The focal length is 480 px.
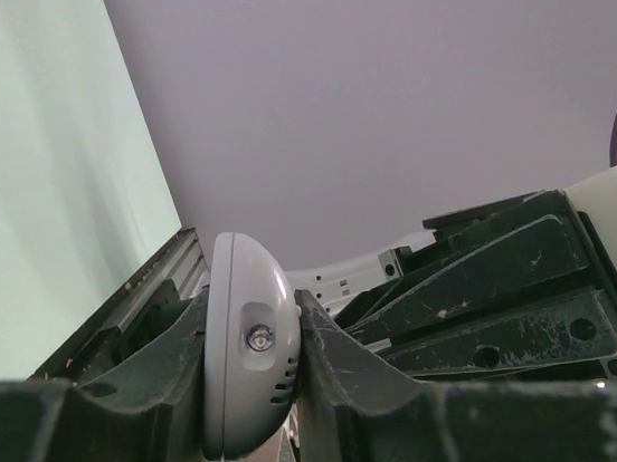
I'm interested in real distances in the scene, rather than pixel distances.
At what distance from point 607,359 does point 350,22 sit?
0.657 metres

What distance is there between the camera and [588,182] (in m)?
0.186

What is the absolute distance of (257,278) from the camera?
0.095 meters

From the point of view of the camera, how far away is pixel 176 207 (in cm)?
78.4

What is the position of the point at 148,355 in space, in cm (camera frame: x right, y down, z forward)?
(-3.2, 2.4, 9.1)

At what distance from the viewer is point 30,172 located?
0.371 m

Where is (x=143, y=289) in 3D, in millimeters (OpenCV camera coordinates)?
(-188, 67, 531)

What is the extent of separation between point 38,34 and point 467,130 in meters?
0.605

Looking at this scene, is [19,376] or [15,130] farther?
[15,130]

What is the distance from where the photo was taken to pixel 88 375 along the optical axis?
1.200ft

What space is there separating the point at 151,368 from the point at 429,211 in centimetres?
75.4

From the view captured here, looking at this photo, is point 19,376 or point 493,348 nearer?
point 493,348

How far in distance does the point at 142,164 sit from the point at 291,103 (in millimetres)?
250

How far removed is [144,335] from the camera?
1.550 ft

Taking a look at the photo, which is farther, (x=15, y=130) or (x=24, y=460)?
(x=15, y=130)

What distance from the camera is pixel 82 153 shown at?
0.473 meters

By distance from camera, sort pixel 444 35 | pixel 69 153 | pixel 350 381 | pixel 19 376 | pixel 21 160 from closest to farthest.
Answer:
pixel 350 381
pixel 19 376
pixel 21 160
pixel 69 153
pixel 444 35

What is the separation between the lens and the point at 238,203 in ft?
2.584

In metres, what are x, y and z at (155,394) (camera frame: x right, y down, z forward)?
(-0.023, 0.025, 0.071)

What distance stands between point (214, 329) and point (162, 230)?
23.48 inches

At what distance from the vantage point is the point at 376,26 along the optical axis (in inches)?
28.81

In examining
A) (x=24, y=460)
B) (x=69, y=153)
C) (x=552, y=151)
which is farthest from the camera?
(x=552, y=151)
